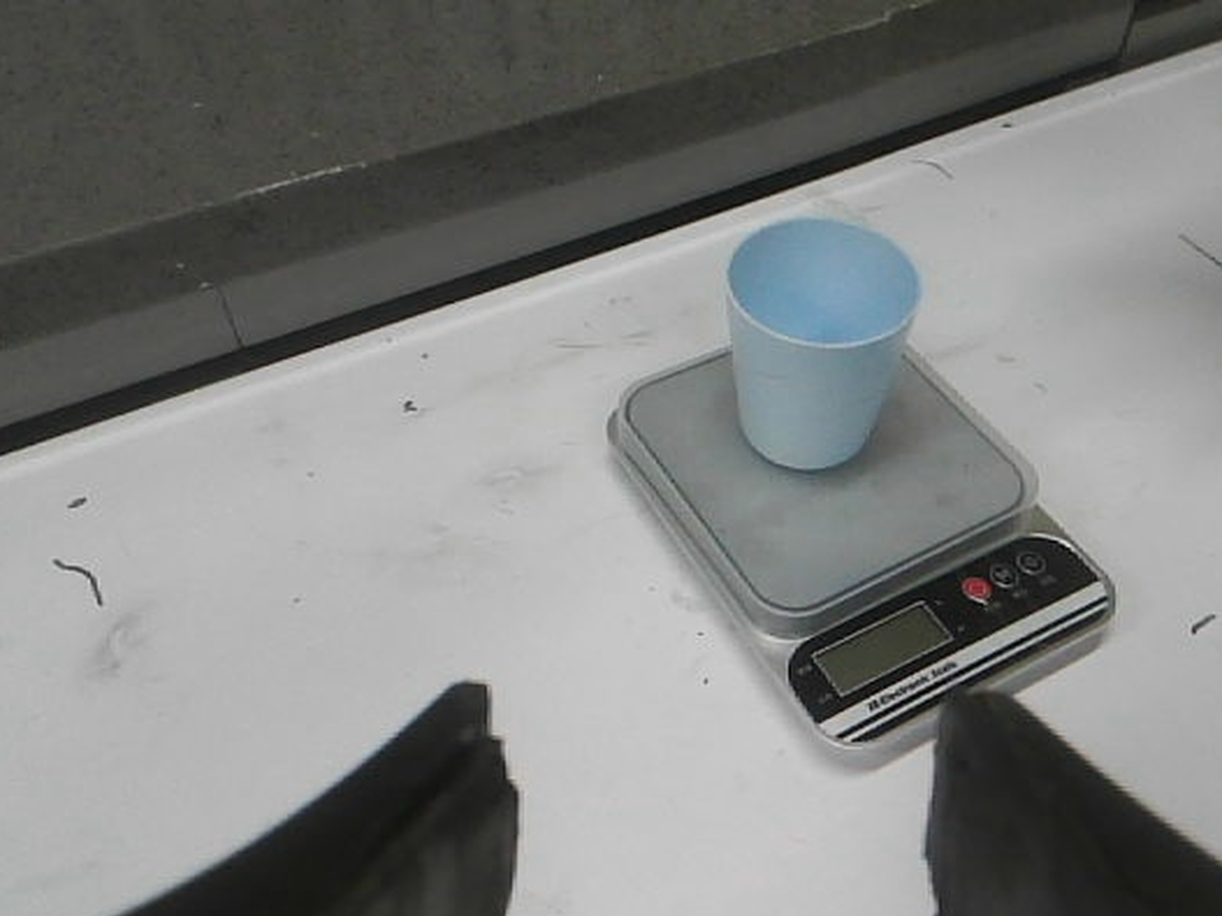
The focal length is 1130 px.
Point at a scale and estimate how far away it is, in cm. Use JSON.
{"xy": [900, 578], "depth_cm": 45.4}
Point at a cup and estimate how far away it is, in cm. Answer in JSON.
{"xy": [822, 291], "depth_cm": 46.9}
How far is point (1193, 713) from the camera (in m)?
0.45
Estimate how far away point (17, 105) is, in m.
0.53
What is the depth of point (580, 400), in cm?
55.5
